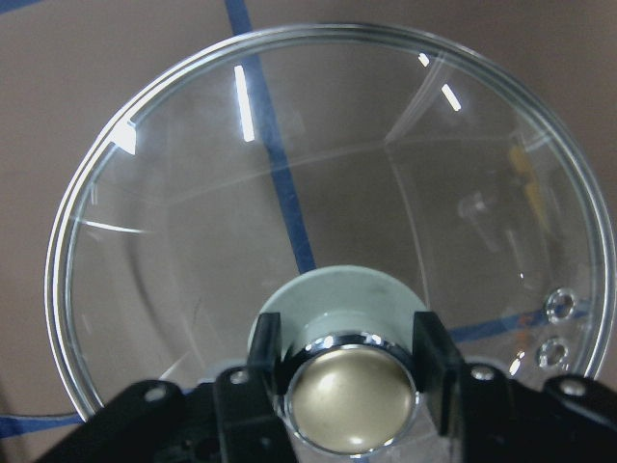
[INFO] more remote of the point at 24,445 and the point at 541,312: The point at 24,445
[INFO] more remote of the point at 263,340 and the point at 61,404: The point at 61,404
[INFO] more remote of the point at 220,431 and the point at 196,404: The point at 196,404
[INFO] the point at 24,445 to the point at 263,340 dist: 0.271 m
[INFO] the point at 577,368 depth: 0.207 m
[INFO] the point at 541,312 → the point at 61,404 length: 0.305 m
